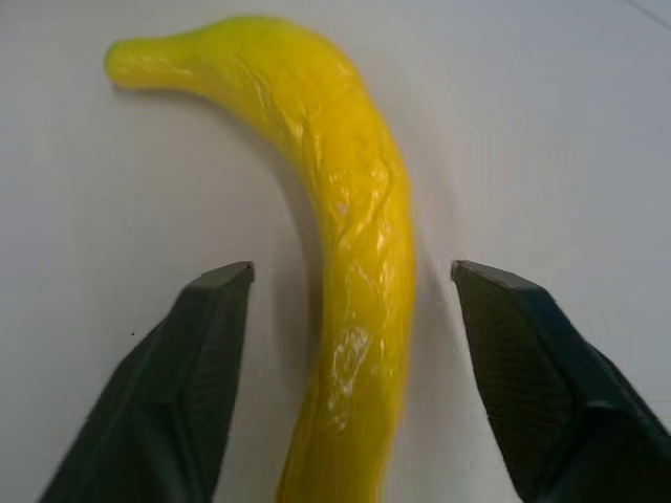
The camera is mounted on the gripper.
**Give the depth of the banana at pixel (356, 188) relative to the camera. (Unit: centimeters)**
I'd estimate 8.9 centimeters.

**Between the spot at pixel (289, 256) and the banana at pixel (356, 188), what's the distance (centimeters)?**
They're about 3.6 centimeters apart.

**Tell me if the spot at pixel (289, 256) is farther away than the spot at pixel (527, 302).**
Yes.

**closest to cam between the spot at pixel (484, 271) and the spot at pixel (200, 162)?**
Closer: the spot at pixel (484, 271)

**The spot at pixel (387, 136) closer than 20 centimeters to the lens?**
Yes.

